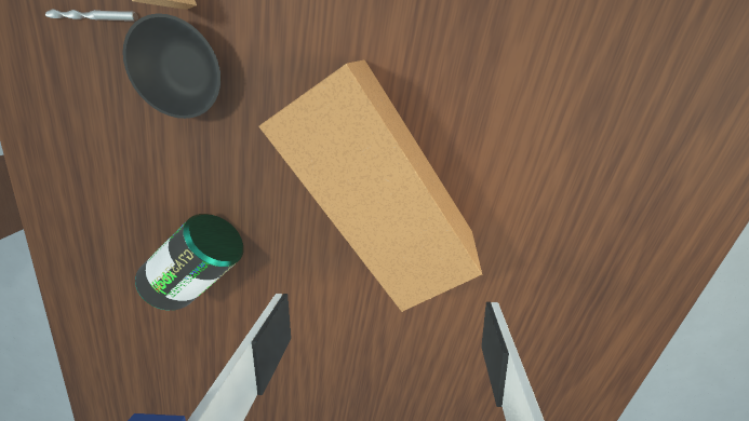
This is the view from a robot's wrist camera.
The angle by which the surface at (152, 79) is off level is 47°.
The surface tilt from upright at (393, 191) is 90°.
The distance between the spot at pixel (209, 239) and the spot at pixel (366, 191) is 214 millimetres.
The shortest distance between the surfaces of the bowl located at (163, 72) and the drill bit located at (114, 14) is 21 millimetres.
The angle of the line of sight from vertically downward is 26°.
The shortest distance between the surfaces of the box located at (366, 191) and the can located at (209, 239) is 154 millimetres.
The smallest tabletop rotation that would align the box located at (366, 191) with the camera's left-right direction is 56°.
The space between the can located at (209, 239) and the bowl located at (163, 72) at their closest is 112 millimetres.
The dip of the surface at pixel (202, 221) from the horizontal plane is 90°.
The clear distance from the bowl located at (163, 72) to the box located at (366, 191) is 69 millimetres.
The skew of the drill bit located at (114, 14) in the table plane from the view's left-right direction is 0°.
